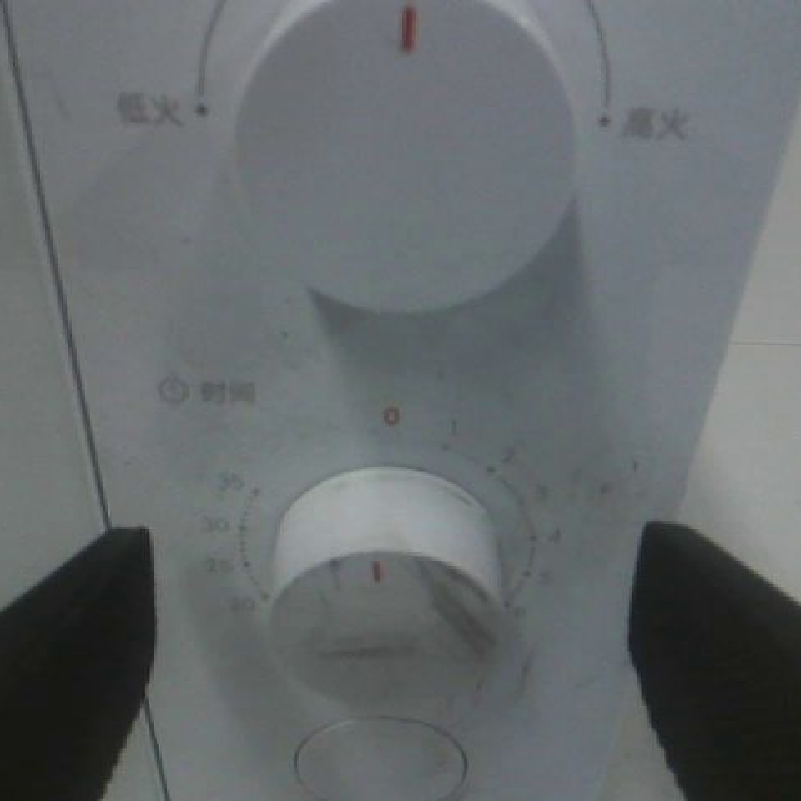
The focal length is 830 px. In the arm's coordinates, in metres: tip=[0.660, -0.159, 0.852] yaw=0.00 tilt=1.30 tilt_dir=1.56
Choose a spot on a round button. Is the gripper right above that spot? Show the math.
Round button: at (362, 758)
Spot straight below the gripper: (394, 584)
Offset right in the picture ≈ -0.002 m
Offset up in the picture ≈ 0.013 m (measured in the arm's xy plane; from this camera angle, the point appears below the landing spot)
Picture right, in the arm's axes = (cos(yaw), sin(yaw)) = (cos(0.00), sin(0.00)) = (1.000, 0.000)
Picture up, in the arm's axes = (-sin(yaw), cos(yaw)) = (0.000, 1.000)
Move = offset right × picture right + offset up × picture up = -0.002 × (1.000, 0.000) + 0.013 × (0.000, 1.000) = (-0.002, 0.013) m
Goal = tip + move = (0.660, -0.159) + (-0.002, 0.013) = (0.658, -0.146) m
Length of the move = √((-0.002)² + 0.013²) = 0.013 m
Lined up (within 0.02 m)? 0.013 < 0.02, so yes
